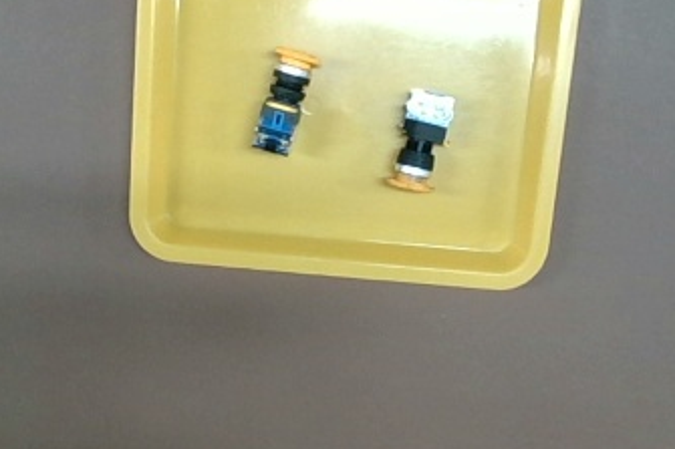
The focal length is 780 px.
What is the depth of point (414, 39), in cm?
61.5
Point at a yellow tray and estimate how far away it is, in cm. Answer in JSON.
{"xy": [462, 19], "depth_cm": 61.0}
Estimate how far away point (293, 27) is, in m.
0.619
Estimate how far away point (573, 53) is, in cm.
58.4
